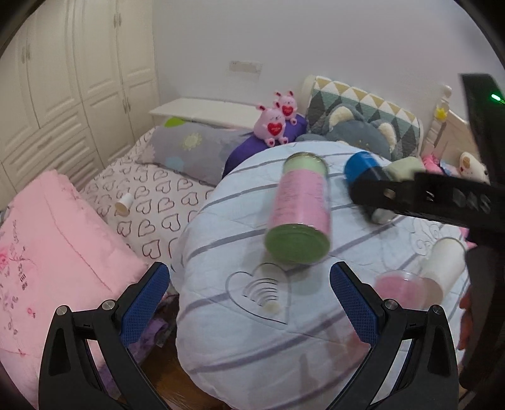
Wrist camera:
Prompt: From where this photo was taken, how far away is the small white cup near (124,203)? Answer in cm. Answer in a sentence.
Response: From the lens, the small white cup near (124,203) is about 74.9 cm away.

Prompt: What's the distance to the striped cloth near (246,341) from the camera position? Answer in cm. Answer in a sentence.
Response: In camera coordinates, the striped cloth near (246,341) has a depth of 14.3 cm.

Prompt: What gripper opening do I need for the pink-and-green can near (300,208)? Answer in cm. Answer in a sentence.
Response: Width-wise, the pink-and-green can near (300,208) comes in at 5.8 cm.

